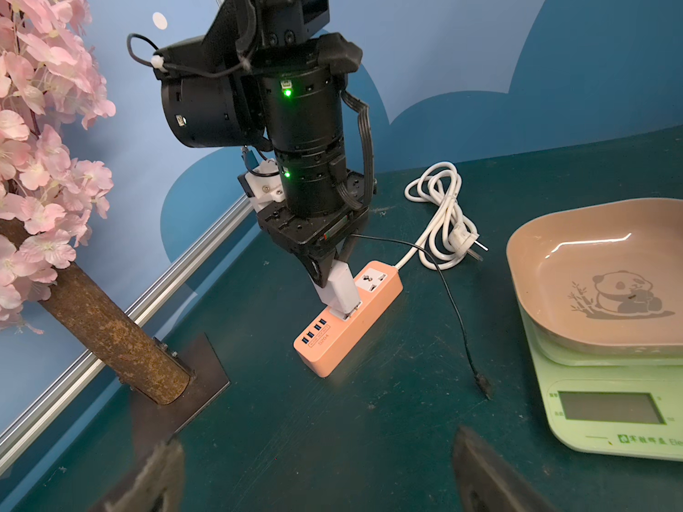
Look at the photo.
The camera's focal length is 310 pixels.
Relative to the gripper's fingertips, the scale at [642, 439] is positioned 8.4 inches to the right, 3.9 inches down and 2.6 inches forward.
